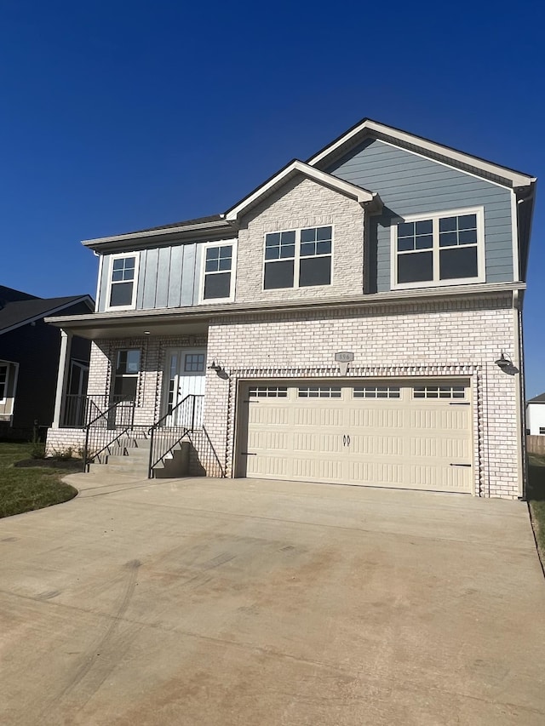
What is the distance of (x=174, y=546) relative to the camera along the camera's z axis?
574 centimetres

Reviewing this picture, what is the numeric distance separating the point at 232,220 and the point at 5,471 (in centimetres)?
836

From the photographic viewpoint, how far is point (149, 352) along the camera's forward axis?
14.8 meters

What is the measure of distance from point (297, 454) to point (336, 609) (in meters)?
7.44

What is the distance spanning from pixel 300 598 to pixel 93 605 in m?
1.72

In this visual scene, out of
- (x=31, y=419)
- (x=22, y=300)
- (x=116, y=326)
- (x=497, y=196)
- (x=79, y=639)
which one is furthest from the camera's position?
(x=22, y=300)

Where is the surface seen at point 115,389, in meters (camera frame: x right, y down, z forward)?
(-4.86, 0.82, 15.22)

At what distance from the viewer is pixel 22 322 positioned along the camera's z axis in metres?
23.8

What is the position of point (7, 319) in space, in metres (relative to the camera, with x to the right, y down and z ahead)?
(-13.08, -2.14, 24.27)

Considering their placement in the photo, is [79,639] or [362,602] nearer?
[79,639]

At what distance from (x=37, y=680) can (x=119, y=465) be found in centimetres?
918

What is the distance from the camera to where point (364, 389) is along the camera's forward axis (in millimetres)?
11094

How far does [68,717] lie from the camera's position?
2.56 m

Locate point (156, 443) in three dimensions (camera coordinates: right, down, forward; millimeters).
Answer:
(-2827, 1947, 11969)

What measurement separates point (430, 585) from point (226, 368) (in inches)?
330

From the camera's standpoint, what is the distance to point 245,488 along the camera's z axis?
10.1 m

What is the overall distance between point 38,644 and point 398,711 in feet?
7.78

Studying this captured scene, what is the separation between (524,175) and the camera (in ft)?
35.2

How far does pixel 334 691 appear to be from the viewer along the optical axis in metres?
2.83

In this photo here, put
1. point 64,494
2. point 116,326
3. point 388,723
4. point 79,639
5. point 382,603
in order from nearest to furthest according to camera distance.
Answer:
1. point 388,723
2. point 79,639
3. point 382,603
4. point 64,494
5. point 116,326

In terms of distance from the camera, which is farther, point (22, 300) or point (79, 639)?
point (22, 300)

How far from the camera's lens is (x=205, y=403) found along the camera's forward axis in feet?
40.6

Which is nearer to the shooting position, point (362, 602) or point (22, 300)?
point (362, 602)
